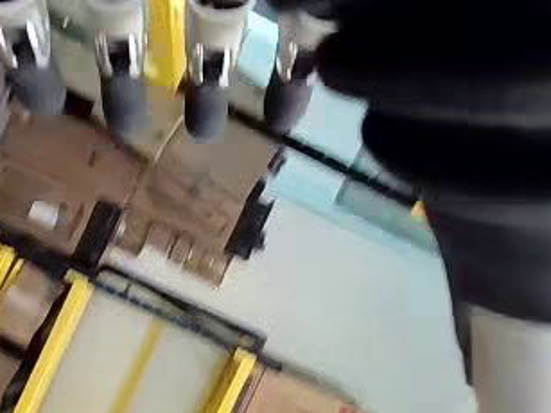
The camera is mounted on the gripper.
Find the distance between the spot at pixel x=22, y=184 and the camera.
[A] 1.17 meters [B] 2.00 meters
[B]
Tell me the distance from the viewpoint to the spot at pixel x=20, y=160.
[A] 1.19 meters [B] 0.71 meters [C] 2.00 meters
[C]
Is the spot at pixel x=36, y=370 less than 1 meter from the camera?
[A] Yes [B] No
[B]
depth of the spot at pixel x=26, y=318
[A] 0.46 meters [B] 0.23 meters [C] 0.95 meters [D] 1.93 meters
[D]
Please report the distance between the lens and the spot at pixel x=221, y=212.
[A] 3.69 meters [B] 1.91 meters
[B]
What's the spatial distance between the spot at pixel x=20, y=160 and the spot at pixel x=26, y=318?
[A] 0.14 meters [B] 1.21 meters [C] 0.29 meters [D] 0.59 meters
[D]
